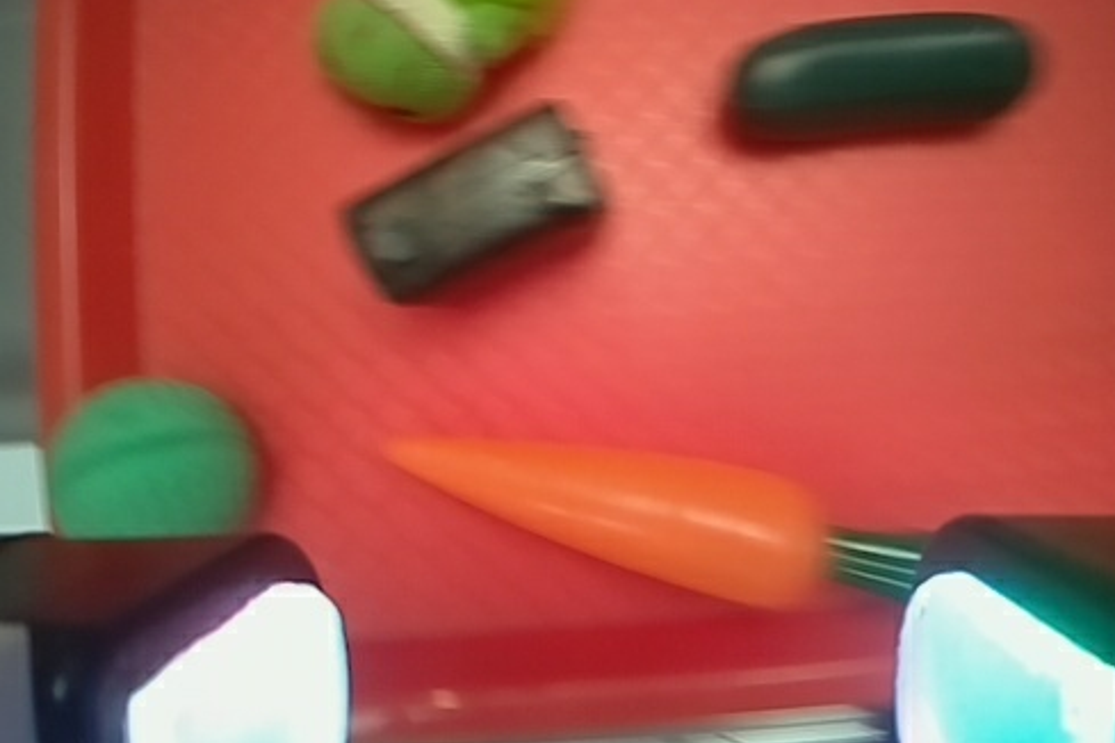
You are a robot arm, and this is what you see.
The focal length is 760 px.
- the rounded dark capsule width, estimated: 2.7 centimeters
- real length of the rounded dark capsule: 7.2 centimeters
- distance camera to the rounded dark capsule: 16.8 centimeters
